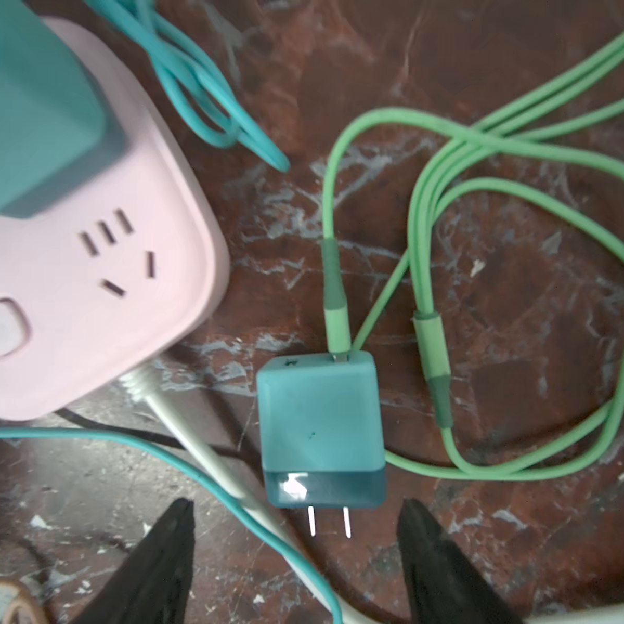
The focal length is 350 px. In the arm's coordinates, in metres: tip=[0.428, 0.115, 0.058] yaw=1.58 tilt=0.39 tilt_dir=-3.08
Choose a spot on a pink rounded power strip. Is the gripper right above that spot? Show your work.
Pink rounded power strip: at (46, 300)
Where the gripper would land: (289, 477)
Gap right in the picture ≈ -0.076 m
Gap up in the picture ≈ 0.053 m
Picture right, in the arm's axes = (cos(yaw), sin(yaw)) = (cos(1.58), sin(1.58)) = (-0.009, 1.000)
Picture up, in the arm's axes = (-sin(yaw), cos(yaw)) = (-1.000, -0.009)
Move = gap right × picture right + gap up × picture up = -0.076 × (-0.009, 1.000) + 0.053 × (-1.000, -0.009) = (-0.052, -0.076) m
Target = tip + move = (0.428, 0.115) + (-0.052, -0.076) = (0.376, 0.039) m
Distance to move = √((-0.052)² + (-0.076)²) = 0.092 m
Lined up (within 0.02 m)? 0.092 ≥ 0.02, so no
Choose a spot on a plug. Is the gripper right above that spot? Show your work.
Plug: at (320, 404)
Where the gripper would land: (289, 477)
Gap right in the picture ≈ 0.010 m
Gap up in the picture ≈ 0.022 m
Picture right, in the arm's axes = (cos(yaw), sin(yaw)) = (cos(1.58), sin(1.58)) = (-0.009, 1.000)
Picture up, in the arm's axes = (-sin(yaw), cos(yaw)) = (-1.000, -0.009)
Move = gap right × picture right + gap up × picture up = 0.010 × (-0.009, 1.000) + 0.022 × (-1.000, -0.009) = (-0.022, 0.010) m
Target = tip + move = (0.428, 0.115) + (-0.022, 0.010) = (0.406, 0.125) m
Distance to move = √((-0.022)² + 0.010²) = 0.024 m
Lined up (within 0.02 m)? 0.024 ≥ 0.02, so no
